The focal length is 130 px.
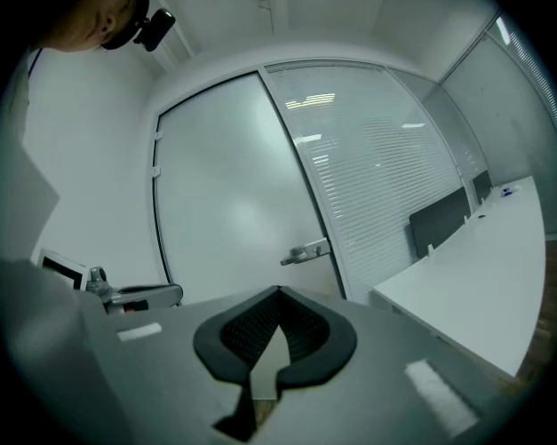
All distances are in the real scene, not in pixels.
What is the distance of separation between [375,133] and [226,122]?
878 mm

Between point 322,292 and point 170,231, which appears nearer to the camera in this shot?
point 322,292

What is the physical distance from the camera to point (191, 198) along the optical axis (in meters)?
0.64

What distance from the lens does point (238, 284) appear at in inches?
22.86

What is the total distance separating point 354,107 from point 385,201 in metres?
0.61

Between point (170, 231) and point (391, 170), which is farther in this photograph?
point (170, 231)

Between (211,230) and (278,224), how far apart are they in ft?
1.07

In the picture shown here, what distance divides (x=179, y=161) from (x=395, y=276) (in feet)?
4.28

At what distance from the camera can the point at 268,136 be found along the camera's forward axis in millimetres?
632

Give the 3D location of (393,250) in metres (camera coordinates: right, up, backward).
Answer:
(0.553, -0.139, -0.525)

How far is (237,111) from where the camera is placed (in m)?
0.66

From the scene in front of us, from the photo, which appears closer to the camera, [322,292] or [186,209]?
[322,292]

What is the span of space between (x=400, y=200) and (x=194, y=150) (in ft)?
3.83

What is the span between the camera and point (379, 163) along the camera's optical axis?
569 mm

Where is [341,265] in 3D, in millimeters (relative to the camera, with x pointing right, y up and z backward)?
(266, -181, -523)

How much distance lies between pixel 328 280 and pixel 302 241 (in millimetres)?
213

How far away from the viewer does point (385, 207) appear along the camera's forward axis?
54.9 cm

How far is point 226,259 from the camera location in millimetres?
594

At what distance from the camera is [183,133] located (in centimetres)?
68.4

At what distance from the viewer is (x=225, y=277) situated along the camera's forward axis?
588mm

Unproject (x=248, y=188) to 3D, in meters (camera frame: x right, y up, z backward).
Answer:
(-0.143, 0.160, -0.616)
